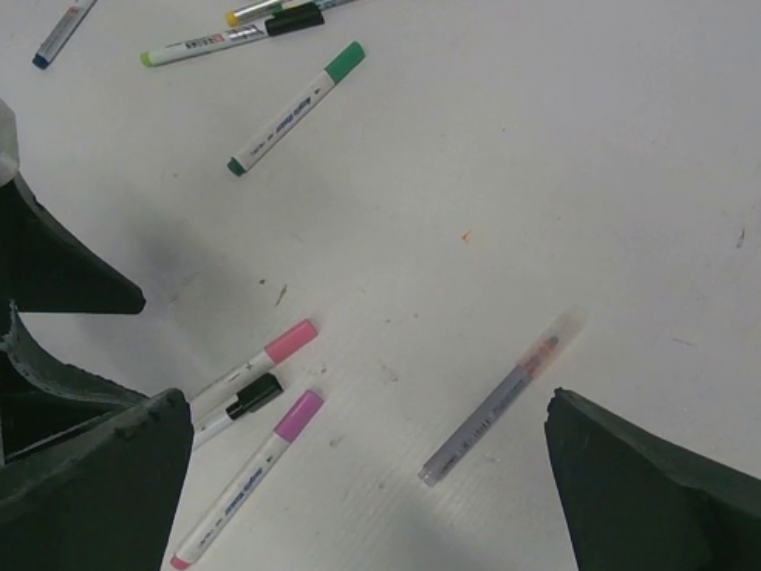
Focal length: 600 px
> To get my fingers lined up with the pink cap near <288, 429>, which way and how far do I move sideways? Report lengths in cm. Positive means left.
4.8
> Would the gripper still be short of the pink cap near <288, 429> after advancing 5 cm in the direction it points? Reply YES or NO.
YES.
